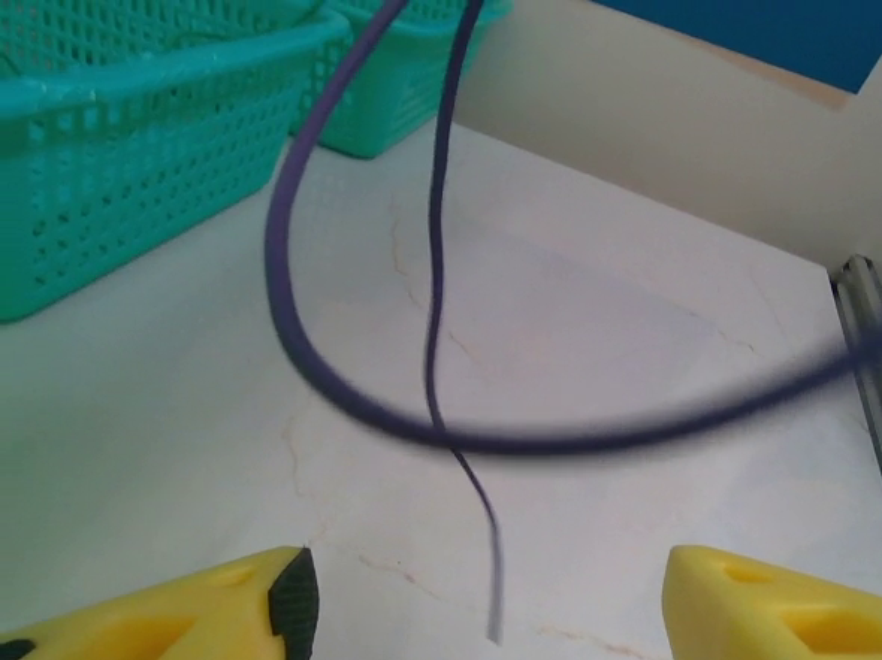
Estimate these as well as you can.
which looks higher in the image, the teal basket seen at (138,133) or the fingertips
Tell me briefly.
The teal basket seen at (138,133) is higher in the image.
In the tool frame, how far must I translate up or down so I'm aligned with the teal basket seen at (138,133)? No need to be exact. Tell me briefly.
You'd move 5 centimeters up.
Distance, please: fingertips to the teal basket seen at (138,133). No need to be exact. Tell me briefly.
Roughly 23 centimeters.
